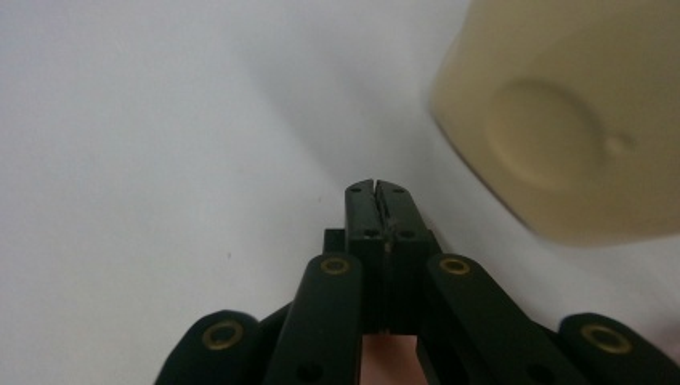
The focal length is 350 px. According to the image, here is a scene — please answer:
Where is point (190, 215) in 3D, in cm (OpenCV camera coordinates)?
(-5.1, 0.8, 11.9)

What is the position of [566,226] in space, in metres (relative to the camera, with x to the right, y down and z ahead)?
(0.065, 0.010, 0.100)

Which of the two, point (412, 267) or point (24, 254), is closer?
point (412, 267)

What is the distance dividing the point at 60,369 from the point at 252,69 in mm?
118

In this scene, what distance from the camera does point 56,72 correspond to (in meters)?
0.13

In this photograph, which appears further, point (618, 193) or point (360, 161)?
point (360, 161)

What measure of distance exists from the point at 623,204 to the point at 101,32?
0.18m

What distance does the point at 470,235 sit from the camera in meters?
0.12

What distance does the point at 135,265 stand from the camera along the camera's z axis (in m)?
0.11

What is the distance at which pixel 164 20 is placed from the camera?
143 mm

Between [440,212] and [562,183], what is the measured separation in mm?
42

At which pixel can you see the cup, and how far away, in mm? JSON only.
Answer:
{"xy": [562, 137], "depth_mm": 81}

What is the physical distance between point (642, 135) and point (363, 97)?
0.294 ft

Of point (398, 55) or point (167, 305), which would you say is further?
point (398, 55)

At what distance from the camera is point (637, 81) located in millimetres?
61

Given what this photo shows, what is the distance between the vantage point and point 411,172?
0.13m

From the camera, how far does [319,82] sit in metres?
0.14

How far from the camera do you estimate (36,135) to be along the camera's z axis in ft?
0.41
